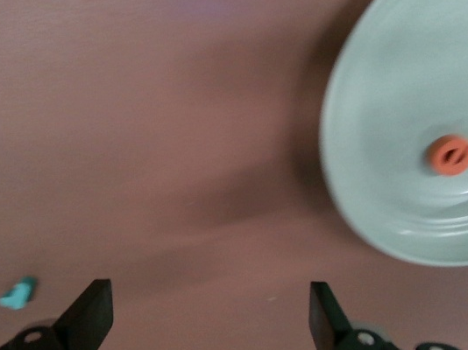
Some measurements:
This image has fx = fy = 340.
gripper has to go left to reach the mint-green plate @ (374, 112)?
no

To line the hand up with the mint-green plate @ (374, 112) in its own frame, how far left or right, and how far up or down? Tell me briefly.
Go 93 mm right and 87 mm up.

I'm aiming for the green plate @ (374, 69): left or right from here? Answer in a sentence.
Relative to the end effector, the green plate @ (374, 69) falls on the right.

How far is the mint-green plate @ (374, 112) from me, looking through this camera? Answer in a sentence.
The picture puts the mint-green plate @ (374, 112) at a depth of 200 mm.

